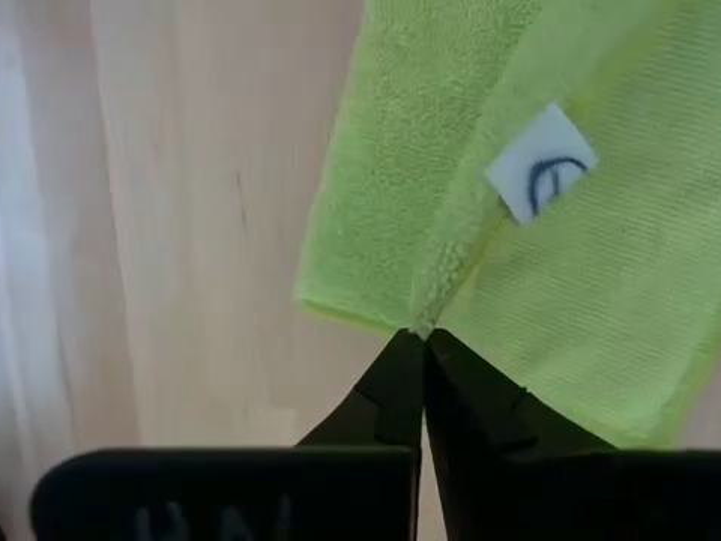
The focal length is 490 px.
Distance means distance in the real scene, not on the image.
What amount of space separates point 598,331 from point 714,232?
0.048 meters

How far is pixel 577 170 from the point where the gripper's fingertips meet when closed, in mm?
92

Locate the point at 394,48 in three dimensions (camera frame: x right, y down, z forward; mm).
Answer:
(12, -80, 176)

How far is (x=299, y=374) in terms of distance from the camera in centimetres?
21.7

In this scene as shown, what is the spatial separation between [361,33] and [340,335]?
0.119 meters

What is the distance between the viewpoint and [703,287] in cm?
15.5

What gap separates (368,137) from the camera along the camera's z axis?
18.5 cm

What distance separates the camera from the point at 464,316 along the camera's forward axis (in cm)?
18.1

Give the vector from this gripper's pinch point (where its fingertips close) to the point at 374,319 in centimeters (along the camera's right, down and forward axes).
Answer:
(-0.8, 0.0, 9.0)

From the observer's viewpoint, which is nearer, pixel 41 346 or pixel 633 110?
pixel 633 110

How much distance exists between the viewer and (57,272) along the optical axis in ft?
0.856

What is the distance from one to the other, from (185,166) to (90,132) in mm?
58

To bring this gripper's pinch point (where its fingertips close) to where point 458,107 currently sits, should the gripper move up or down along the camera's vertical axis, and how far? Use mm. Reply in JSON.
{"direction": "up", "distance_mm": 78}

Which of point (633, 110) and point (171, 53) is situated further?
point (171, 53)

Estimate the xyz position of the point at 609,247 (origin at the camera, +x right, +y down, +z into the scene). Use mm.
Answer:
(85, -8, 162)

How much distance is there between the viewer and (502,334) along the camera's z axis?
177 mm

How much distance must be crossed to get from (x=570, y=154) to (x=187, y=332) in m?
0.184

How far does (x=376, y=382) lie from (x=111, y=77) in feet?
0.725

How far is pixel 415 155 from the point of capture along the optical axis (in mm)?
180

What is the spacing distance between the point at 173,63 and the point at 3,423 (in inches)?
9.30

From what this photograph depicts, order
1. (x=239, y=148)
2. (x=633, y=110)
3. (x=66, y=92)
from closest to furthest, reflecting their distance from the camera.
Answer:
(x=633, y=110)
(x=239, y=148)
(x=66, y=92)

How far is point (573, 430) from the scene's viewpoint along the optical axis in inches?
2.50

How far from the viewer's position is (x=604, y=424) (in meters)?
0.169

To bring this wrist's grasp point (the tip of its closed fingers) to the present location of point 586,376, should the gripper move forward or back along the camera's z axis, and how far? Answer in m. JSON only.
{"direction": "forward", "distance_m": 0.061}

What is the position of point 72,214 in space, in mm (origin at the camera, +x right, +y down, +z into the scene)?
(-146, -29, 251)

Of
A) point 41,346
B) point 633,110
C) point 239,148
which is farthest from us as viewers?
point 41,346

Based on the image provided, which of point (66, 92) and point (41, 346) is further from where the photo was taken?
point (41, 346)
